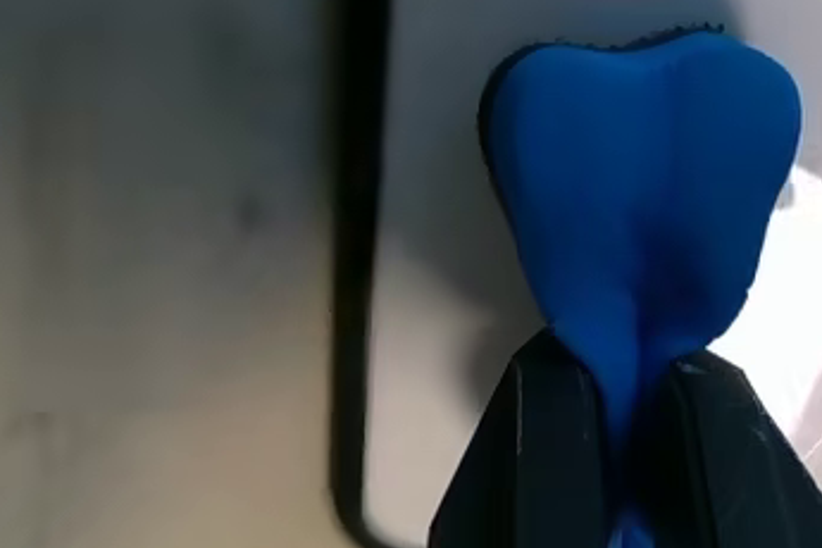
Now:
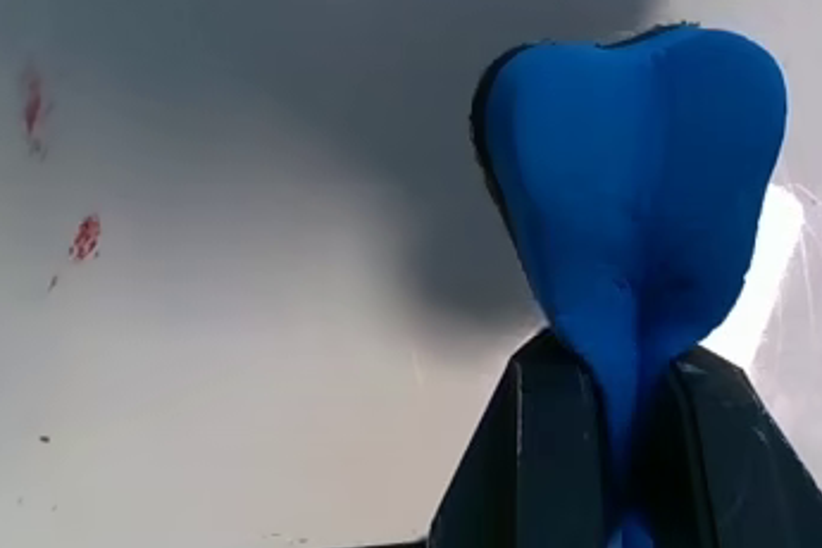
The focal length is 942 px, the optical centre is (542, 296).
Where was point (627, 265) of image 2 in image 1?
moved
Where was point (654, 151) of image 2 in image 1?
moved
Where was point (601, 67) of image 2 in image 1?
moved
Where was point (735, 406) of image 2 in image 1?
on the gripper
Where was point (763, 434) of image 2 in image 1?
on the gripper
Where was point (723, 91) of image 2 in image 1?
on the gripper
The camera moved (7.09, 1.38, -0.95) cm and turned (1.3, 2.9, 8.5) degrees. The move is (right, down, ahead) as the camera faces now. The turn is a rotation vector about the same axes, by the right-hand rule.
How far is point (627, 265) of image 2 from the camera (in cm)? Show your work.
In image 1: it moved, so can't triangulate
Estimated depth: about 10.8 cm
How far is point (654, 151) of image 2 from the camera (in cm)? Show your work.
In image 1: it moved, so can't triangulate
Estimated depth: about 10.7 cm
